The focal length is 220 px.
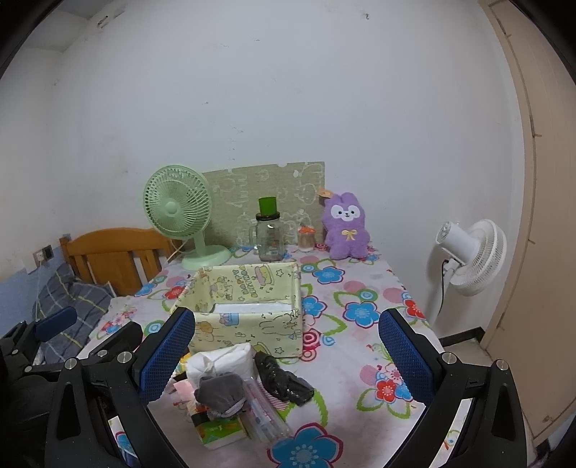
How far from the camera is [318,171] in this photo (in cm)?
69.8

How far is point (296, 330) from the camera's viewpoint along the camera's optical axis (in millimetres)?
292

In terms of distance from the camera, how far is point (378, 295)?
45.1 centimetres

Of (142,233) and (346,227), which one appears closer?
(346,227)

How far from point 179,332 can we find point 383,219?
0.776 meters

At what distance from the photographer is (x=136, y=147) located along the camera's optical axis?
676 millimetres

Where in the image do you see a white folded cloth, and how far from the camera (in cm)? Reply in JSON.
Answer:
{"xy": [221, 361], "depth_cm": 23.3}

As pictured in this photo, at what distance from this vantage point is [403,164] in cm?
66.3

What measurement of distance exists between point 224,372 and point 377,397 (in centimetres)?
20.2

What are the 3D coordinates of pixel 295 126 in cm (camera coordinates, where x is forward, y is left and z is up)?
(64.6, -3.0, 39.2)

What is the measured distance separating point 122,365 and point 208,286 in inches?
15.17

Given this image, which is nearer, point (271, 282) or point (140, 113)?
point (271, 282)

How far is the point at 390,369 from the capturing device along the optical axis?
0.267m

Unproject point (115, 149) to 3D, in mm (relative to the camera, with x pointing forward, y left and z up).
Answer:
(676, 738, 417)

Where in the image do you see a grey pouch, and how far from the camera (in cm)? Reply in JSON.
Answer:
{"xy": [221, 391], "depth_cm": 20.1}

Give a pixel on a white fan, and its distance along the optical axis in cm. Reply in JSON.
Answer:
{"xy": [468, 255], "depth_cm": 56.1}

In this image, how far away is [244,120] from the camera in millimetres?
645

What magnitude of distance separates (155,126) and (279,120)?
47.9 centimetres

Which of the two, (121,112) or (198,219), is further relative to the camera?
(121,112)

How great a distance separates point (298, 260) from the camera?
2.150ft

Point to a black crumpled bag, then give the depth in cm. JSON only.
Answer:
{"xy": [284, 380], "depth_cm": 23.5}
